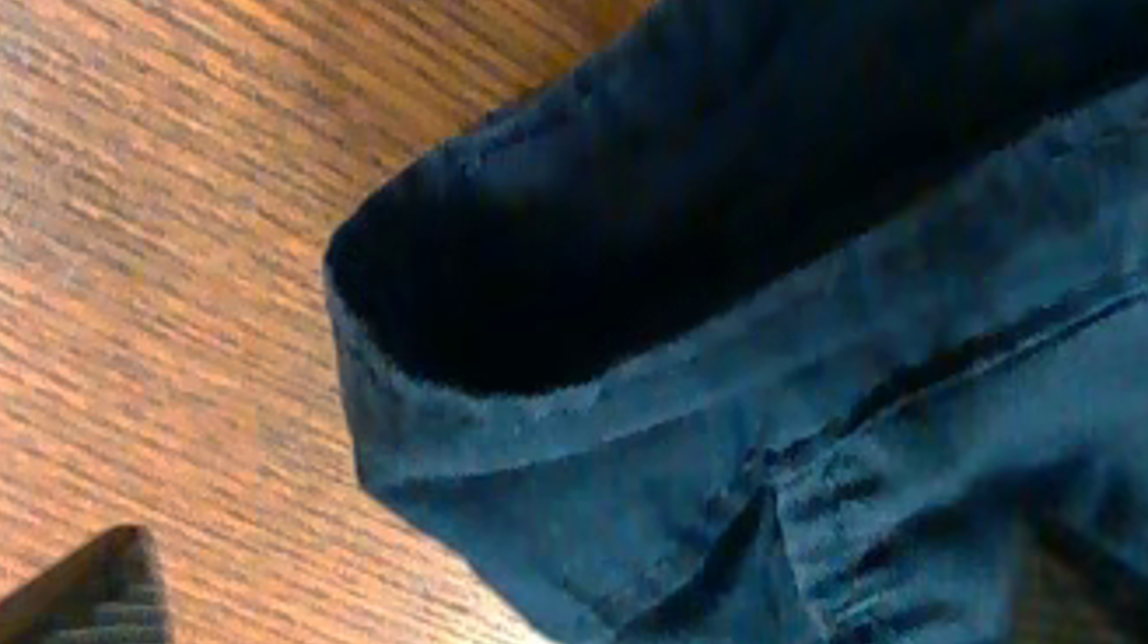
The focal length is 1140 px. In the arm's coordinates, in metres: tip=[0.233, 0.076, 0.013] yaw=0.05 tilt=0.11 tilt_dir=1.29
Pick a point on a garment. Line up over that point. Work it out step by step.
Garment: at (1118, 201)
Going straight down, the gripper lands at: (582, 478)
Error right in the picture ≈ 0.050 m
Error up in the picture ≈ 0.027 m
Picture right, in the arm's axes = (cos(yaw), sin(yaw)) = (cos(0.05), sin(0.05)) = (0.999, 0.050)
Picture up, in the arm's axes = (-sin(yaw), cos(yaw)) = (-0.050, 0.999)
Move = error right × picture right + error up × picture up = 0.050 × (0.999, 0.050) + 0.027 × (-0.050, 0.999) = (0.049, 0.029) m
Target = tip + move = (0.233, 0.076) + (0.049, 0.029) = (0.282, 0.105) m
Length of the move = √(0.049² + 0.029²) = 0.057 m
Already lined up (within 0.02 m)? 0.057 ≥ 0.02, so no
